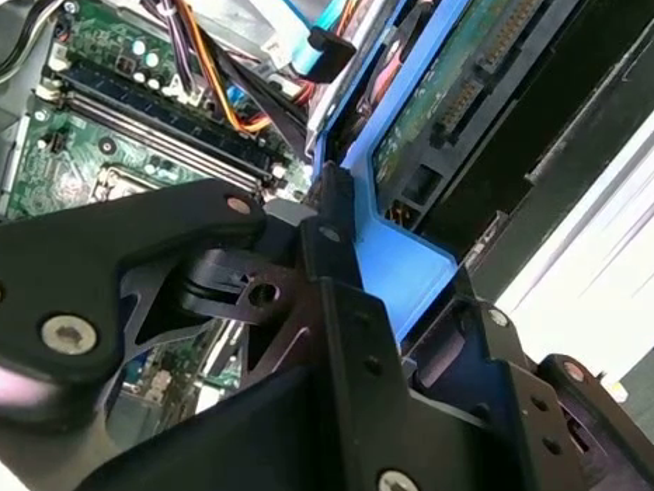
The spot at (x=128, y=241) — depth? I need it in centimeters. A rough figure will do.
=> approximately 9 centimeters
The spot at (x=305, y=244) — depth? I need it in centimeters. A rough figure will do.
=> approximately 11 centimeters
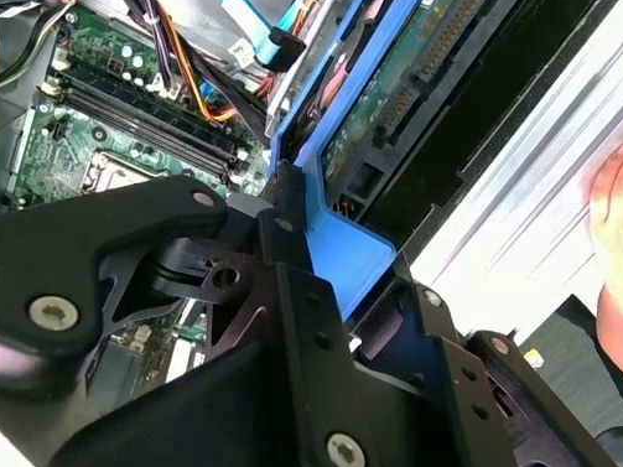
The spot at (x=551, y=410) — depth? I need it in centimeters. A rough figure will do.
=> approximately 10 centimeters
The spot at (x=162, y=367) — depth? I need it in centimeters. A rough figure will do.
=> approximately 44 centimeters
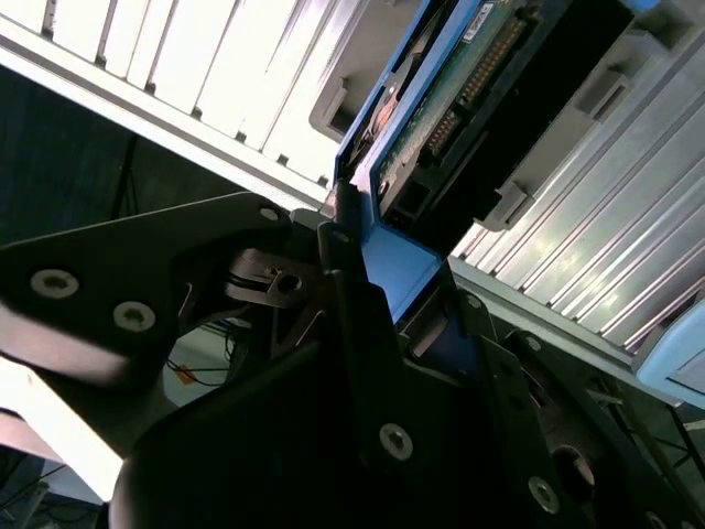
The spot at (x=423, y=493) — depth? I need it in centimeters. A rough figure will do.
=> approximately 7 centimeters
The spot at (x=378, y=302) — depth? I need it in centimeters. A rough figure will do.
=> approximately 9 centimeters
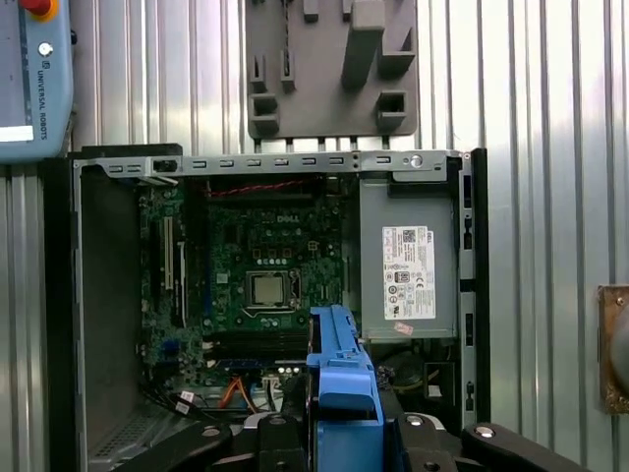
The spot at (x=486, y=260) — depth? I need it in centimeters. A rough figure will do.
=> approximately 31 centimeters
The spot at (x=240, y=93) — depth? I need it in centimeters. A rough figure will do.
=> approximately 48 centimeters
